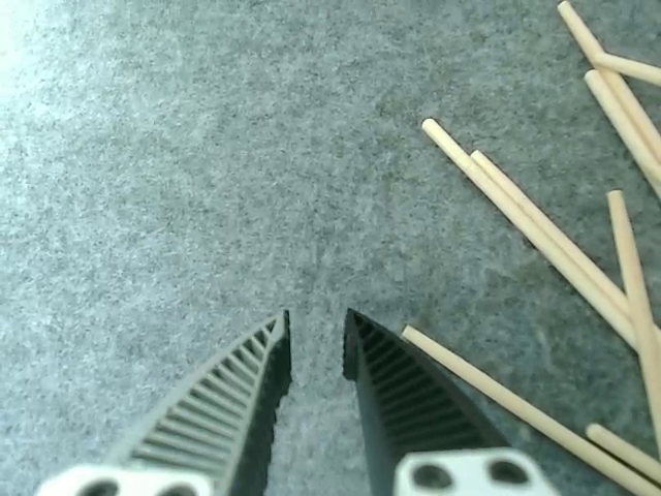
1. Depth to pixel [227, 61], please. Measure in mm. Use a full sentence.
In this image, the depth of pixel [227, 61] is roughly 212 mm.
2. Give an estimate of the distance between pixel [432, 391] and pixel [414, 190]. Measure in mm. Use a full sentence.
The distance of pixel [432, 391] from pixel [414, 190] is about 102 mm.
3. depth of pixel [432, 391]
Measure in mm. Use a full sentence.
Looking through the camera, pixel [432, 391] is about 98 mm away.
